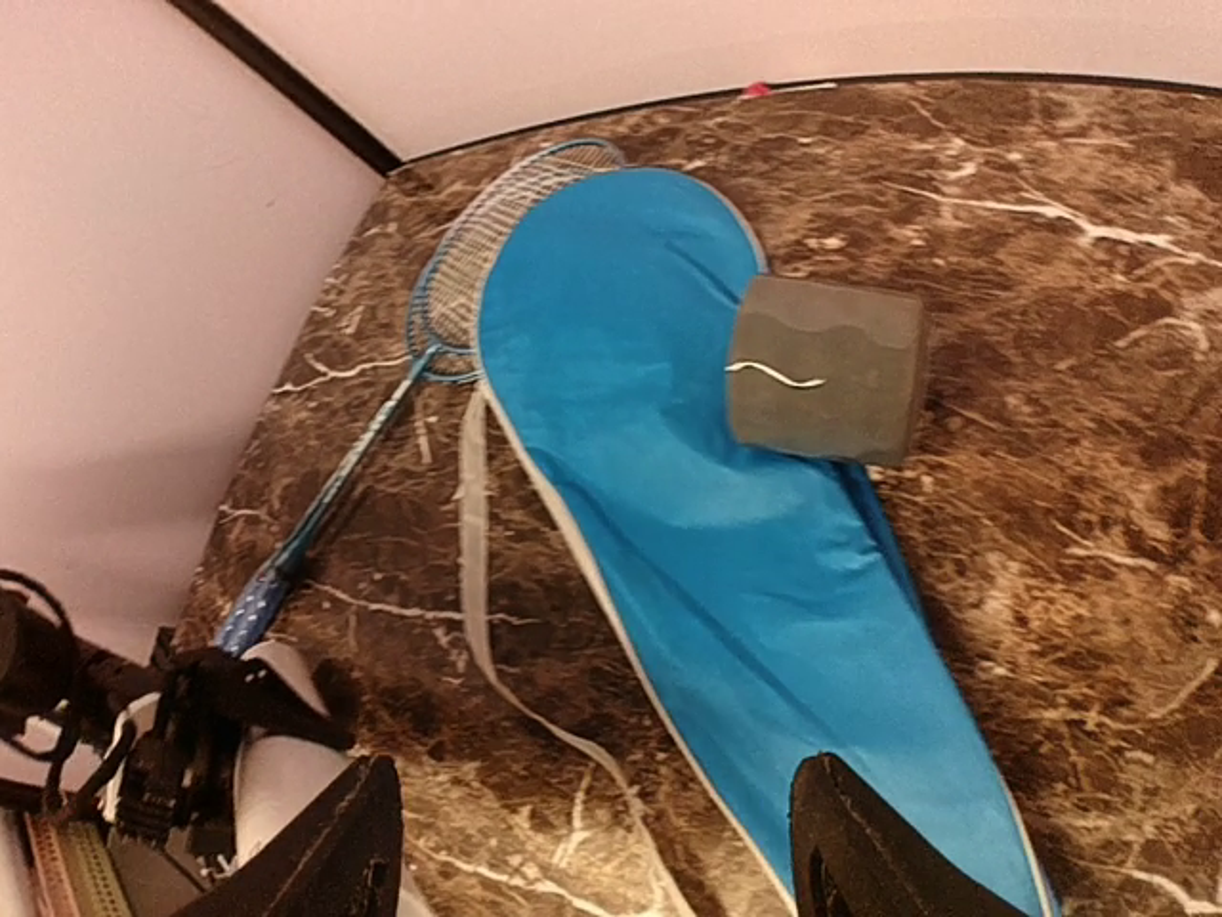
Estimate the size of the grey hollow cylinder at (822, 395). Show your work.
Actual size ≈ 8.2 cm
Opposite edges: (815, 458), (837, 285)
Size in the image = sqrt((837 - 815)^2 + (458 - 285)^2) = 174 px
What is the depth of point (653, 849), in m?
0.307
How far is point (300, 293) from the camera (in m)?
0.812
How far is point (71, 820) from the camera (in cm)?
60.4
